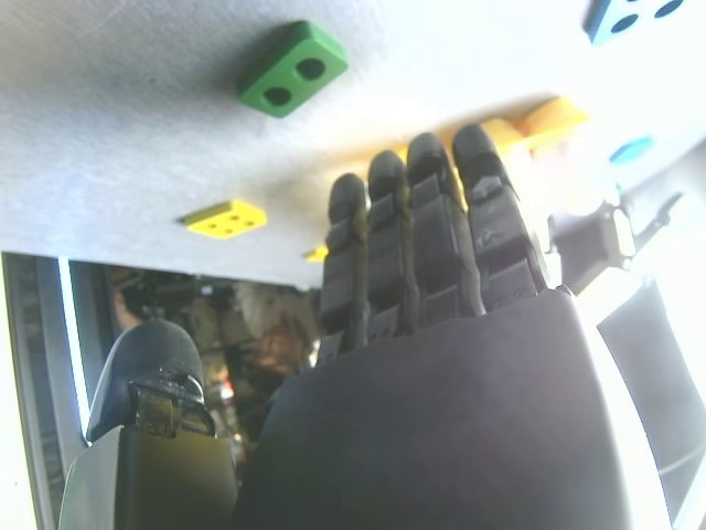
Would you say point [420, 42] or point [167, 41] is farther from the camera? Format: JSON

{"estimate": "point [420, 42]"}

distance from camera to point [46, 457] in millimetres? Format: JSON

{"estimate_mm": 314}

Let me know the depth of point [300, 35]. Measure in millimetres. Format: JSON

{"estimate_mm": 125}

Not the pixel distance, the real one: how far is point [46, 457] from point [167, 41] in millimetres? Format: JSON

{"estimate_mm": 407}

Which object has the greater depth, point [202, 45] or point [31, 452]? Format: JSON

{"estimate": "point [31, 452]"}

